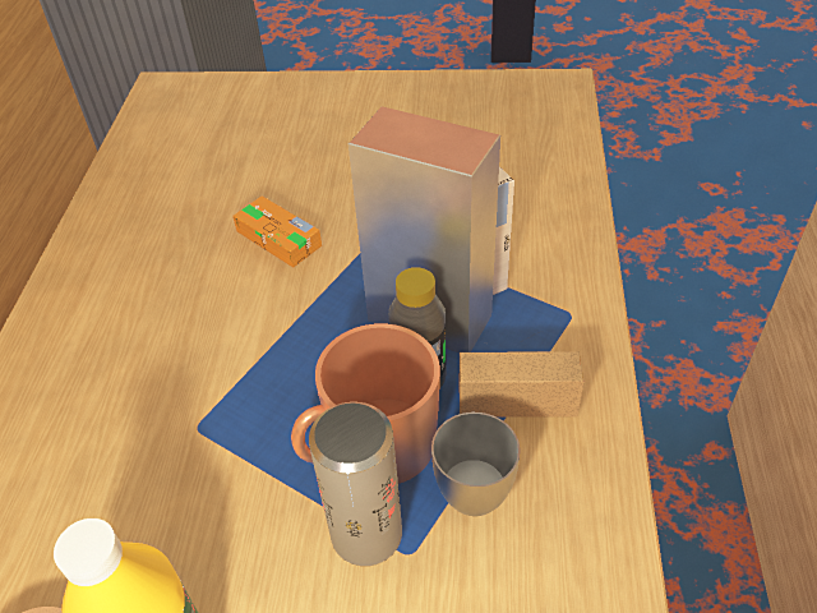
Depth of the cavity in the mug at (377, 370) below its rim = 0.085 metres
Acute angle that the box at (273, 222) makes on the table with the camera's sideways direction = 41 degrees
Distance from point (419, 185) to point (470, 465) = 0.217 metres
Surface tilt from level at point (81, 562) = 0 degrees
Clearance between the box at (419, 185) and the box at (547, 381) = 0.033 metres
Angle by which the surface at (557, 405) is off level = 90 degrees
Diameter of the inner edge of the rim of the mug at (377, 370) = 0.083 metres
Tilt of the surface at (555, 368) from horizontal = 0 degrees
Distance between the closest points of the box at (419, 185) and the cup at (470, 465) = 0.101 metres
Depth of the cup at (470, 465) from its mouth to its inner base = 0.052 metres
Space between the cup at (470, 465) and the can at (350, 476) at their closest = 0.031 metres
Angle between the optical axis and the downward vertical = 43 degrees
